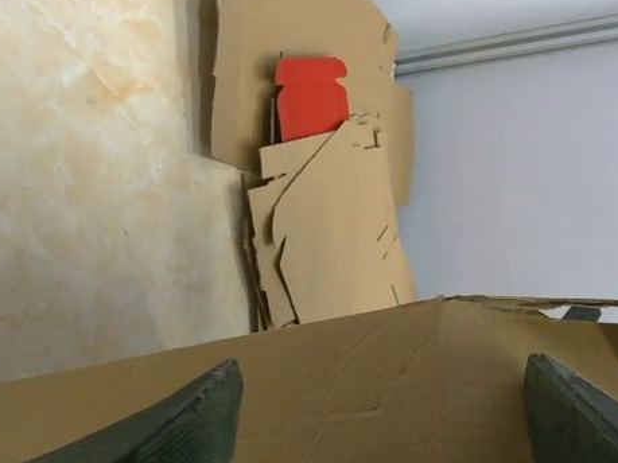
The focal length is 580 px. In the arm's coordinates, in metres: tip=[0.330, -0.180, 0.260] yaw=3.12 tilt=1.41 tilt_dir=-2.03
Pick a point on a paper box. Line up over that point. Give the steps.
Paper box: at (383, 427)
Spot straight below the gripper: (386, 367)
Offset right in the picture ≈ -0.004 m
Offset up in the picture ≈ -0.015 m
Picture right, in the arm's axes = (cos(yaw), sin(yaw)) = (cos(3.12), sin(3.12)) = (-1.000, 0.022)
Picture up, in the arm's axes = (-sin(yaw), cos(yaw)) = (-0.022, -1.000)
Move = offset right × picture right + offset up × picture up = -0.004 × (-1.000, 0.022) + (-0.015) × (-0.022, -1.000) = (0.004, 0.015) m
New position = tip + move = (0.330, -0.180) + (0.004, 0.015) = (0.334, -0.165) m
Distance to move = √(0.004² + 0.015²) = 0.016 m
Lined up before the move (within 0.02 m)? 0.016 < 0.02, so yes
